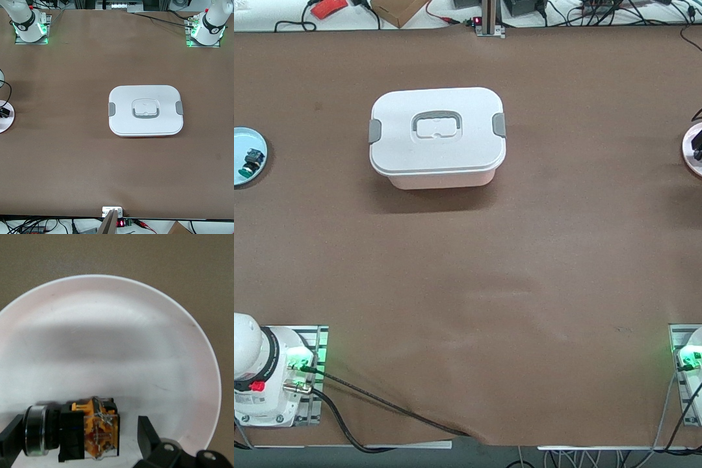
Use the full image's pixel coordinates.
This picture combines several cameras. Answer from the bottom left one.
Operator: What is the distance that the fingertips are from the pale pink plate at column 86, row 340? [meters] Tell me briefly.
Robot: Straight-line range from the fingertips to the pale pink plate at column 86, row 340: 0.071 m.
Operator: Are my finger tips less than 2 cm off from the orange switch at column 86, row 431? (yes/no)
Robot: no
